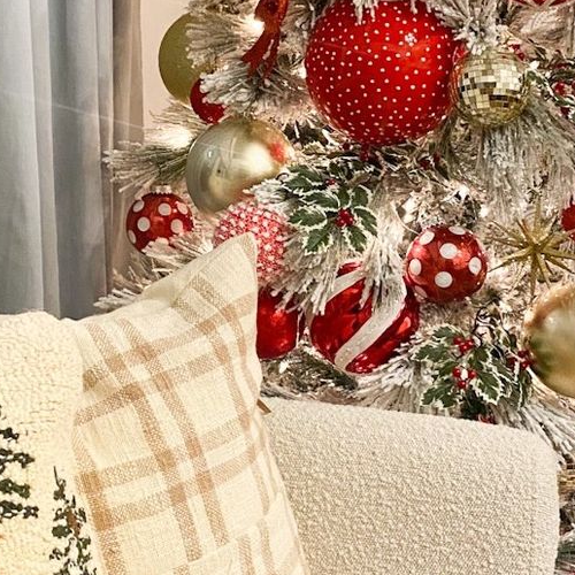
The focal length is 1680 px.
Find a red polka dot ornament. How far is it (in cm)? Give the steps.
Pixel: (380, 69)
Edges: (332, 4), (428, 130)
Size in the image = √((428 - 332)² + (130 - 4)²) = 158 px
Physical size ≈ 19.7 cm
Distance = focal length × physical size / size in the image = 1680 × 19.7 / 158 = 209.5 cm
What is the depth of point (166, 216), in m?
2.459
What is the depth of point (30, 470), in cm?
145.8
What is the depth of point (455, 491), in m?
1.743
